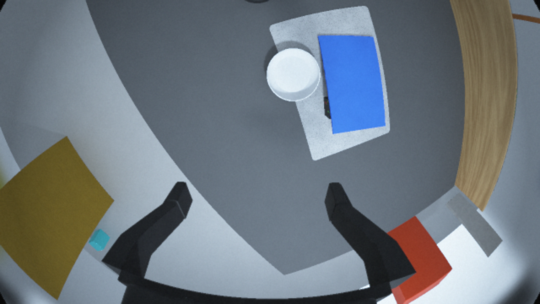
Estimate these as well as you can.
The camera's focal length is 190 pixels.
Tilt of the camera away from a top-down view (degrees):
28
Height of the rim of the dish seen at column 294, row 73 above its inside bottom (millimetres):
18
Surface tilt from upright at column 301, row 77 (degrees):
90
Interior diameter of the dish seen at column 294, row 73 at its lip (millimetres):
105
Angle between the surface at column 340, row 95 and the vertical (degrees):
76
